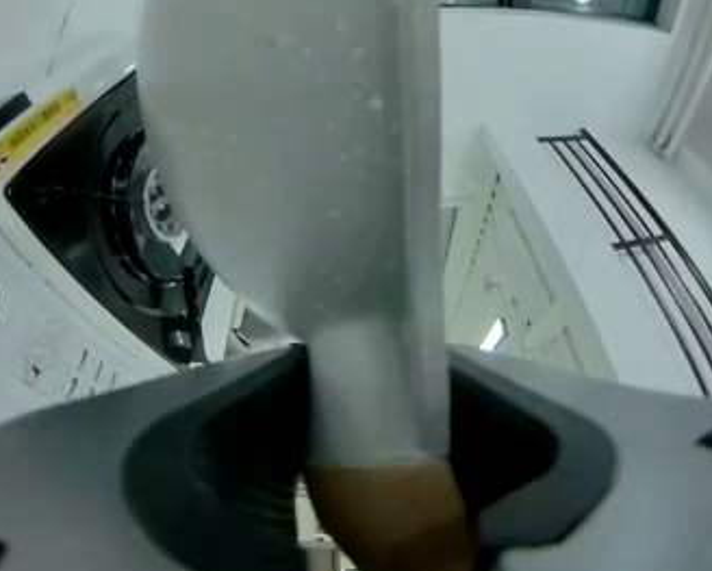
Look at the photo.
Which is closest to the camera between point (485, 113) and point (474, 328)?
point (485, 113)
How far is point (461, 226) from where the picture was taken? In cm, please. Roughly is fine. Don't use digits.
four hundred sixteen centimetres
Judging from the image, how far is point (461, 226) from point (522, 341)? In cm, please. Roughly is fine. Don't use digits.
one hundred eighty-two centimetres
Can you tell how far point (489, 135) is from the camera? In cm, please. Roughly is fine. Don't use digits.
two hundred eighty-seven centimetres
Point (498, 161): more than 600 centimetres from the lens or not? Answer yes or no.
no
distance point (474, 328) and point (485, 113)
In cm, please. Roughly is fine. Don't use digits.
three hundred six centimetres
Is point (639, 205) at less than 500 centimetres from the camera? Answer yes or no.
yes
